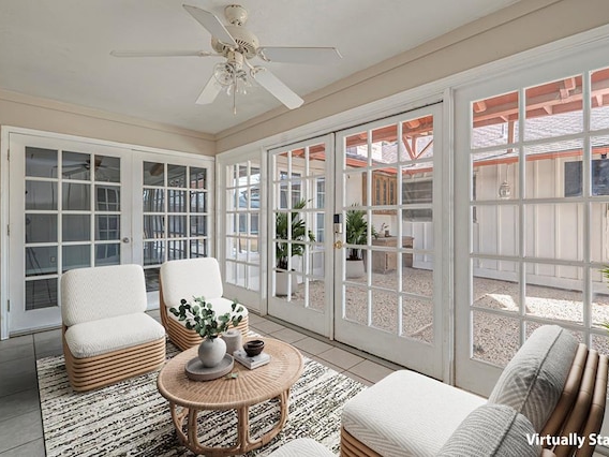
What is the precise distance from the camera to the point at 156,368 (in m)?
2.58

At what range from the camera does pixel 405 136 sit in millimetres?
2759

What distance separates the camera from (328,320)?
3.20m

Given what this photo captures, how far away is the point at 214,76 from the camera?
2.08 meters

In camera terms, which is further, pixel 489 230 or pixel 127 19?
pixel 489 230

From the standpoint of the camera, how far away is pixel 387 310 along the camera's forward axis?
3.82 metres

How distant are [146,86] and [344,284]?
9.36ft

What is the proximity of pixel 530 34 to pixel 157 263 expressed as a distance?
466cm

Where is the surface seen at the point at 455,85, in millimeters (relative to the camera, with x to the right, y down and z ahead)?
(1096, -1039, 2215)

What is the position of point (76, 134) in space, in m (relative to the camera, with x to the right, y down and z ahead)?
(-2.71, -1.12, 3.80)

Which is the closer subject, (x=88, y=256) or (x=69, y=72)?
(x=69, y=72)

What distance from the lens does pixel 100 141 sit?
3.93 m

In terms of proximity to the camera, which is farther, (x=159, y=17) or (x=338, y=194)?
(x=338, y=194)

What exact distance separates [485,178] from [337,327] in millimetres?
3853

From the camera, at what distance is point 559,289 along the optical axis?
463 cm

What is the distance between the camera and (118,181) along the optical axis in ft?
13.6

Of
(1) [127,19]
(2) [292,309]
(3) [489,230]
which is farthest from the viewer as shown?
(3) [489,230]

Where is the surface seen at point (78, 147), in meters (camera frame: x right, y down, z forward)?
(-2.70, -0.97, 3.83)

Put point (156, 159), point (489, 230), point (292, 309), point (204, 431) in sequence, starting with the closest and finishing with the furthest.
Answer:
point (204, 431) < point (292, 309) < point (156, 159) < point (489, 230)

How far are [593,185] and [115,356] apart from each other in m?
3.35

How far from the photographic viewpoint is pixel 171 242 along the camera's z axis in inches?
181

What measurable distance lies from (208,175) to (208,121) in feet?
2.94

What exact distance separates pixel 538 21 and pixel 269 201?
295 cm
